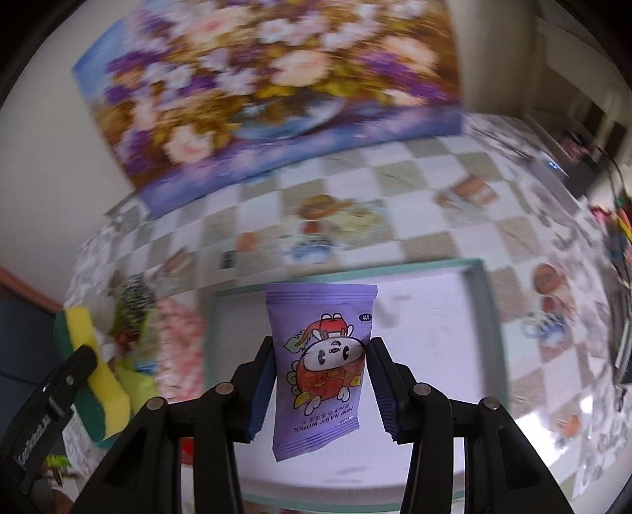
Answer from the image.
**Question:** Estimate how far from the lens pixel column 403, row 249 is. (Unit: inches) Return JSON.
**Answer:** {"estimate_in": 10.1}

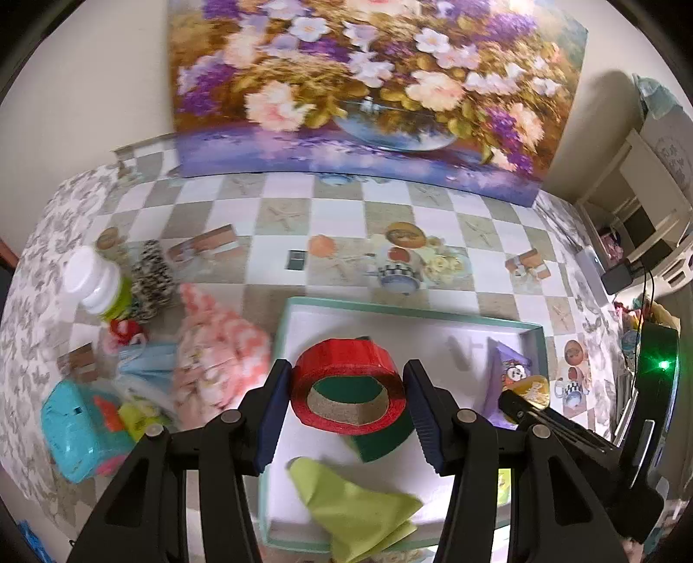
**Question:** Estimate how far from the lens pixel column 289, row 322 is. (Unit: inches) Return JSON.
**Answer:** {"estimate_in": 9.6}

